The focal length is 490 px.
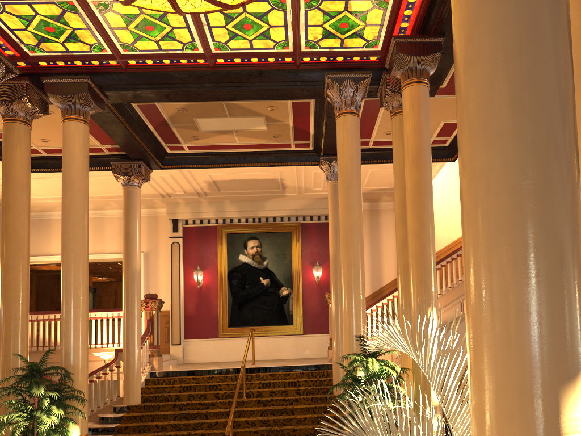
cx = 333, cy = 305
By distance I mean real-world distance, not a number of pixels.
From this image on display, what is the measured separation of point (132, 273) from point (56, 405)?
4.43m

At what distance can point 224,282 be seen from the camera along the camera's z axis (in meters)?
15.0

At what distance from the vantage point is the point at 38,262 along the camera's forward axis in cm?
1533

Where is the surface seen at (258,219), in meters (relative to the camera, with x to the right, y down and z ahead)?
(-2.22, -2.65, 15.21)

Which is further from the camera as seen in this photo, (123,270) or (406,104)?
(123,270)

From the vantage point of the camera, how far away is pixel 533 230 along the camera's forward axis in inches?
54.0

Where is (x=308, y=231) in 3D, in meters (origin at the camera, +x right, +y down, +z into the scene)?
(-0.66, -2.30, 15.23)

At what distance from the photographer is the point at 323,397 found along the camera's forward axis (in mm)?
9972

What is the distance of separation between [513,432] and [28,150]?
7.93 metres

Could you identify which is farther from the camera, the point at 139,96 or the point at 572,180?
the point at 139,96

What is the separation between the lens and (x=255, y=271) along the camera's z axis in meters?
15.1

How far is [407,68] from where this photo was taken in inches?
252

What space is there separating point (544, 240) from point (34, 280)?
19226 mm

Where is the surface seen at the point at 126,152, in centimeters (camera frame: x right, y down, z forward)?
(-402, -300, 968)

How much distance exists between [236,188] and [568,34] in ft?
41.8

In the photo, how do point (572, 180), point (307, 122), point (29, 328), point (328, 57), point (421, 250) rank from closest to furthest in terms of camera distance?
point (572, 180)
point (421, 250)
point (328, 57)
point (307, 122)
point (29, 328)

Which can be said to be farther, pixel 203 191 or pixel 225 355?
pixel 225 355

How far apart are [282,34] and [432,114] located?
365 centimetres

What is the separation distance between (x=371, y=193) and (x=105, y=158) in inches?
285

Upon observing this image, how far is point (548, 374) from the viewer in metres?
1.34

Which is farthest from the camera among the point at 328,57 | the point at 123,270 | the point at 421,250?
the point at 123,270

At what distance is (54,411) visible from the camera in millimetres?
6006

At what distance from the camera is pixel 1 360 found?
674cm
